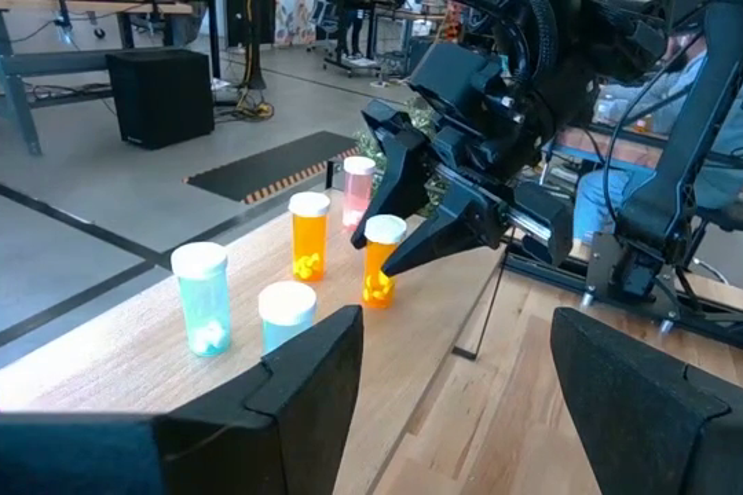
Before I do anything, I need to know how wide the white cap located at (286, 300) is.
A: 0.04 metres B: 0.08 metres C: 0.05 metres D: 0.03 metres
D
